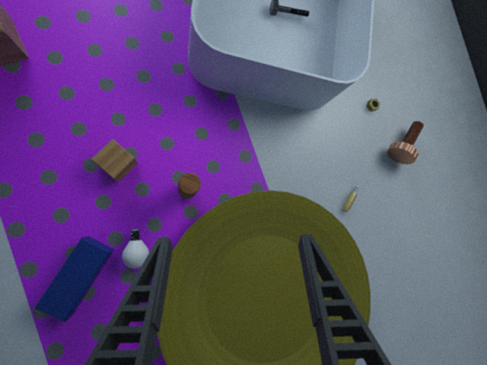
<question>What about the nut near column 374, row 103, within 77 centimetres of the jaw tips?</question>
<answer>yes</answer>
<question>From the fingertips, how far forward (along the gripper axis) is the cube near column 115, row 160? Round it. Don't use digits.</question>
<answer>sixteen centimetres</answer>
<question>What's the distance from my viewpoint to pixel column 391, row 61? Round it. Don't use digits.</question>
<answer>forty-four centimetres</answer>
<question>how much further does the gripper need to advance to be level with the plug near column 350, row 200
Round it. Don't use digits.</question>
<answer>seventeen centimetres</answer>
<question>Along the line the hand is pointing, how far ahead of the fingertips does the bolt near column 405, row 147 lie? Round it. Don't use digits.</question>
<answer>twenty-two centimetres</answer>
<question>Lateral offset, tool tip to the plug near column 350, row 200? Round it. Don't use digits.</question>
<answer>fifteen centimetres to the right</answer>
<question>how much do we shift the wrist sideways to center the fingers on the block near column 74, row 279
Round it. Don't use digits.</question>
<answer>sixteen centimetres to the left</answer>
